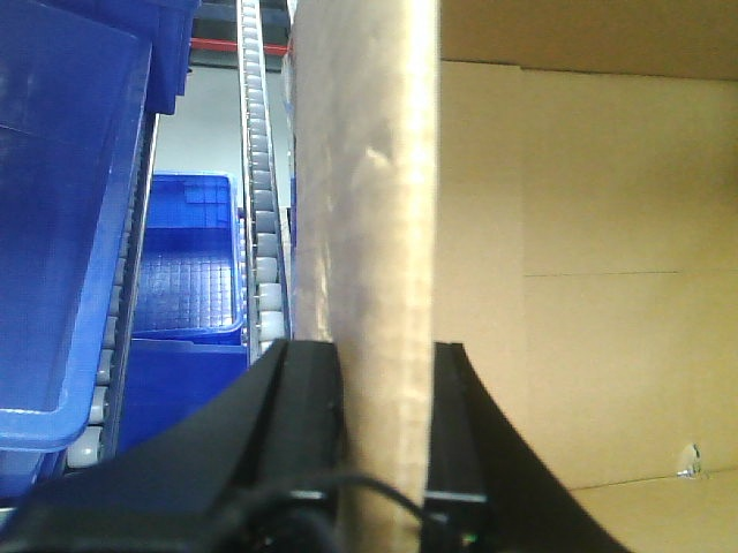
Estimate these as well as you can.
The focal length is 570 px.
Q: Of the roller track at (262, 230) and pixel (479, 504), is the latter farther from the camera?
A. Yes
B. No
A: B
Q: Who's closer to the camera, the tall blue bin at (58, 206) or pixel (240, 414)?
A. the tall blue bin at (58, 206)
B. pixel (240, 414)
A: B
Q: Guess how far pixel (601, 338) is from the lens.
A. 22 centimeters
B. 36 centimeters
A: B
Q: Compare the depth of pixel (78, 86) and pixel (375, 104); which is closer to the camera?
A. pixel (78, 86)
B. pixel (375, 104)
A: B
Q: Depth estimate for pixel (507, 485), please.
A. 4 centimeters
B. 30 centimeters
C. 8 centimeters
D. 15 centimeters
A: C
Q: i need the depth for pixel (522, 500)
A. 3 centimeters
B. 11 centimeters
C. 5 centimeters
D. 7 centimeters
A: D
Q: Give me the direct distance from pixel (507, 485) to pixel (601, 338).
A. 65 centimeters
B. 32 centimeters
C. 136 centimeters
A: B
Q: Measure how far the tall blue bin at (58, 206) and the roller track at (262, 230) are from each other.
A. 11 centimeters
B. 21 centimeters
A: B
